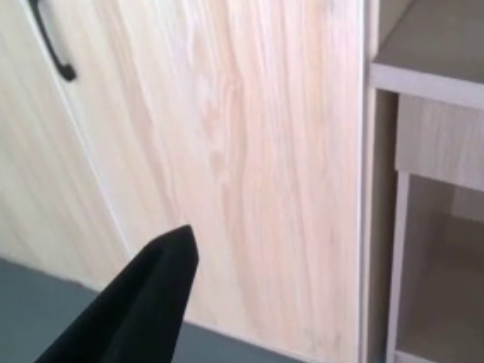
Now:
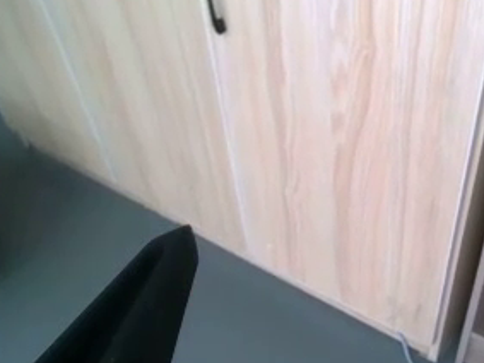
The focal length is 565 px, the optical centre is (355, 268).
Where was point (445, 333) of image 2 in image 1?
[369, 355]
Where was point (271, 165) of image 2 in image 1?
[155, 212]
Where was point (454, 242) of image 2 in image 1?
[361, 268]
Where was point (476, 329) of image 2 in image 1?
[400, 347]
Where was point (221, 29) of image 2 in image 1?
[70, 76]
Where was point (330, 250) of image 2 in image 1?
[237, 291]
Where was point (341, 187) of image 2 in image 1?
[234, 227]
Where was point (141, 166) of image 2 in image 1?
[13, 227]
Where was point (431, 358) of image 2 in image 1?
out of view
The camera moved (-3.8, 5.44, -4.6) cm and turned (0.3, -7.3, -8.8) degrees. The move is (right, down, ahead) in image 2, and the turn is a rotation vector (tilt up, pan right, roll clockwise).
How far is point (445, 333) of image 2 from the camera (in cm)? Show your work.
Match in image 1: (369, 355)
Lens distortion: small
Corrected for the turn = (369, 355) rotated by (-0.3, 7.3, 8.8) degrees = (427, 366)
Disparity in y = 366 - 333 = 33 px
Pixels from centre = 366 - 268 = 98 px
Depth = (focal length × move down - pixels from centre × move ahead) / disparity = (565 × 5.44 - 98 × (-4.6)) / 33 = (3073.6 - (-450.8)) / 33 = 3524.4 / 33 = 106.8 cm
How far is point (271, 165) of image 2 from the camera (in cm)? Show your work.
Match in image 1: (155, 212)
Lens distortion: small
Corrected for the turn = (155, 212) rotated by (-0.3, 7.3, 8.8) degrees = (243, 193)
Disparity in x = 243 - 271 = -28 px
Pixels from centre = 243 - 355 = -112 px
Depth = (focal length × move right - pixels from centre × move ahead) / disparity = (565 × (-3.8) - (-112) × (-4.6)) / (-28) = (-2147 - 515.2) / (-28) = -2662.2 / (-28) = 95.1 cm
